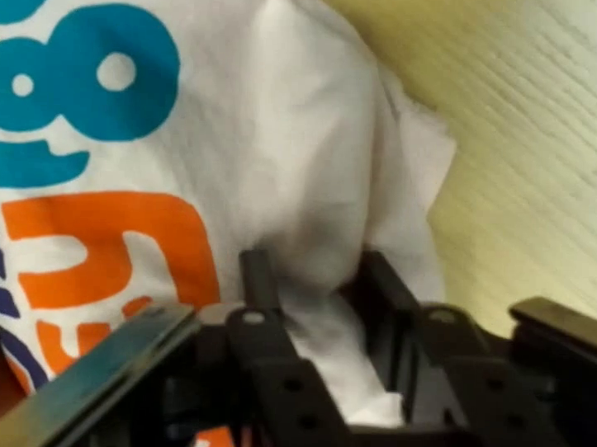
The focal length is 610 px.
Operator: What depth would a depth sensor at the camera report for the pink shirt located at 294,124, in m? A rough figure will do. Format: JSON
Robot: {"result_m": 0.15}
Operator: How far do you reckon the pink shirt located at 294,124 is from the surface at 72,183, in m? A rough figure will do. Format: JSON
Robot: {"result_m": 0.06}
Operator: Could you figure out which of the surface at 103,385 and the surface at 210,95 is farther away? Format: JSON
Robot: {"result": "surface at 210,95"}
